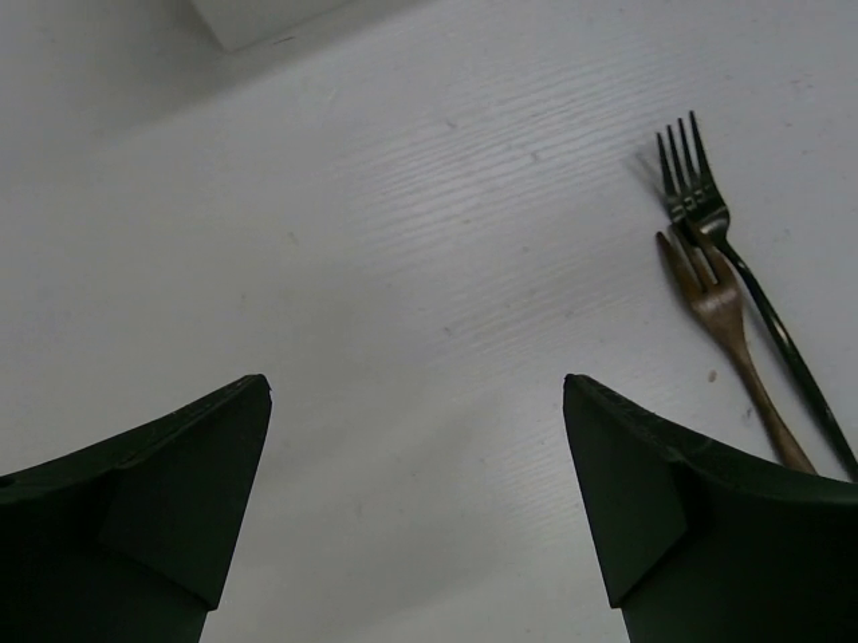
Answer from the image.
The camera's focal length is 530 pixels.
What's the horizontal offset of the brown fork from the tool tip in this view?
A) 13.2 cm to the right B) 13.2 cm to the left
A
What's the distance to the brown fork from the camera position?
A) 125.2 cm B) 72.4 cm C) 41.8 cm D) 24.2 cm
D
